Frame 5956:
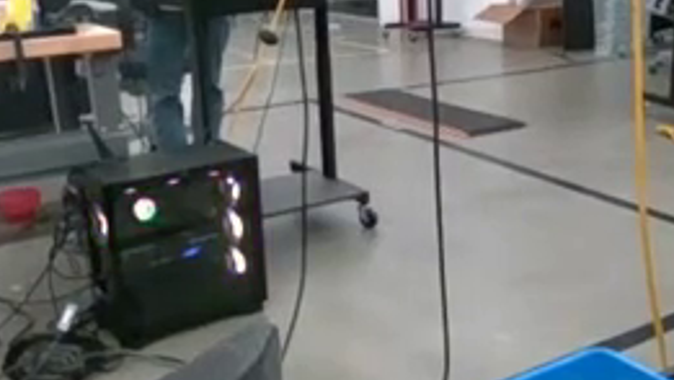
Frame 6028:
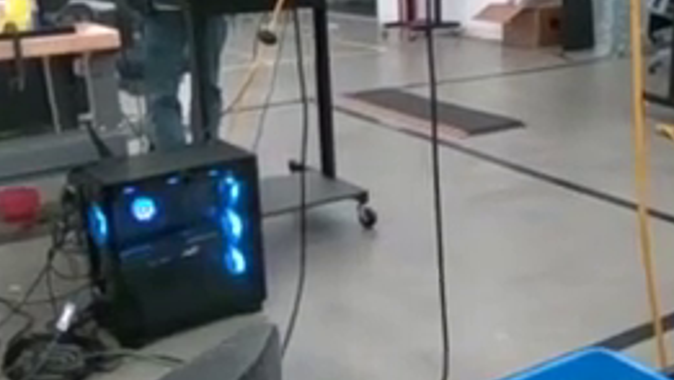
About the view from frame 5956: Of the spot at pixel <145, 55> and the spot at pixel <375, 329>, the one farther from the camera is the spot at pixel <145, 55>.
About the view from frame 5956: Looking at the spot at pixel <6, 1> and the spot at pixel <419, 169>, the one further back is the spot at pixel <419, 169>.
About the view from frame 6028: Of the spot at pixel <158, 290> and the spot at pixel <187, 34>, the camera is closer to the spot at pixel <158, 290>.
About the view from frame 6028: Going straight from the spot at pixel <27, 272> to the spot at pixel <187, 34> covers 0.80 metres.
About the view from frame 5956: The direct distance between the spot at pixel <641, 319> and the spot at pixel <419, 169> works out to 1.23 metres.
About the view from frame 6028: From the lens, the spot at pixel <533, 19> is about 4.78 metres away.
